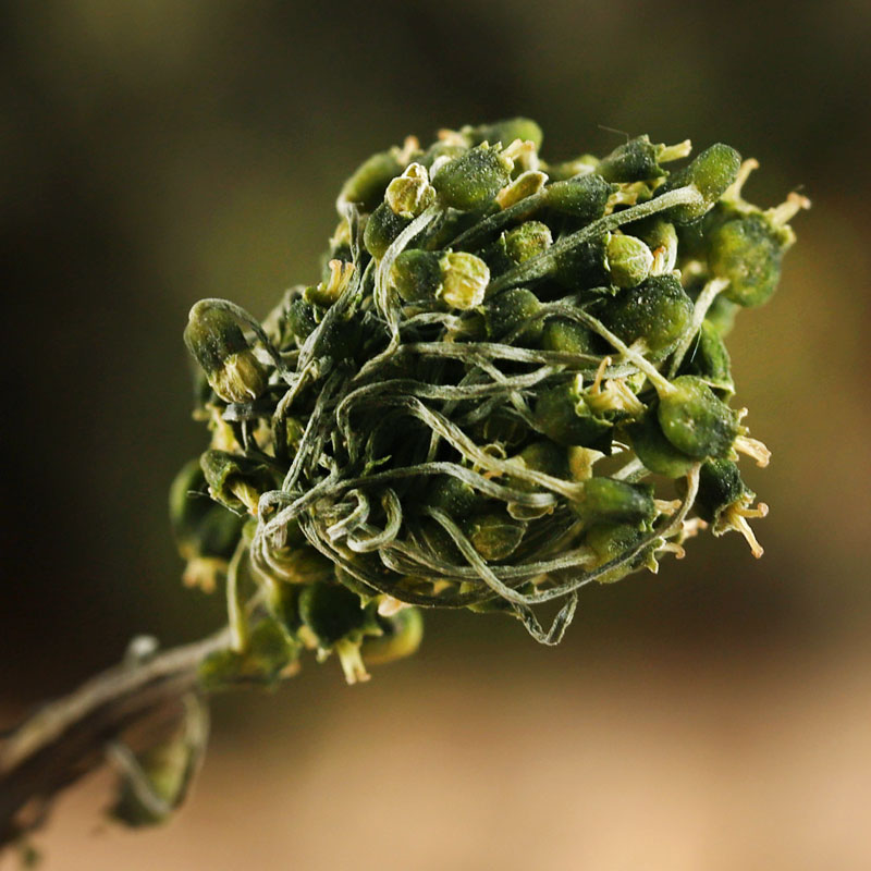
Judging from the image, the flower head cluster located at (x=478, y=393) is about 3.6 cm long.
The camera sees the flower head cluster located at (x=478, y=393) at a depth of 7.4 cm.
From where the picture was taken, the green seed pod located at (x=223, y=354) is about 8.2 cm away.
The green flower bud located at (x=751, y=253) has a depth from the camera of 8.6 cm.
